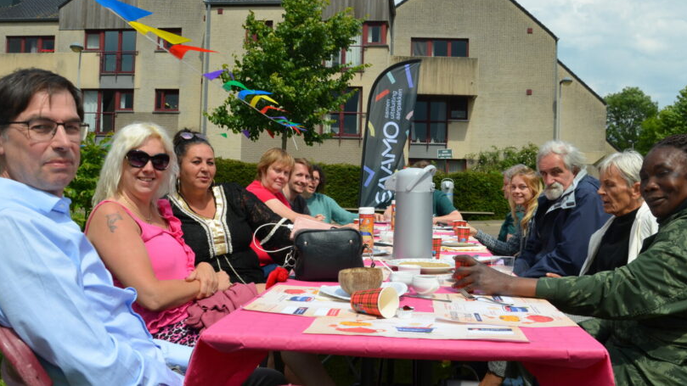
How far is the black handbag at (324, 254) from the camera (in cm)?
260.2
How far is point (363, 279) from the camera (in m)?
2.227
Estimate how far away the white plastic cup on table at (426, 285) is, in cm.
232.6
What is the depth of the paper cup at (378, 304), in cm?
197.9
